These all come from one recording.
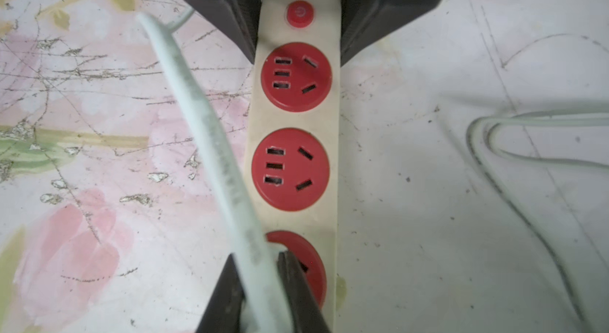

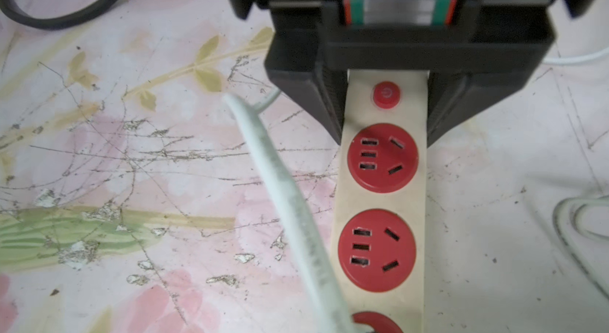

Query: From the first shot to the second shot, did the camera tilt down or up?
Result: Up.
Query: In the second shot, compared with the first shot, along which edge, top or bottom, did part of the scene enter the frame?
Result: Top.
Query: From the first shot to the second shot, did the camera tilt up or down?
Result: Up.
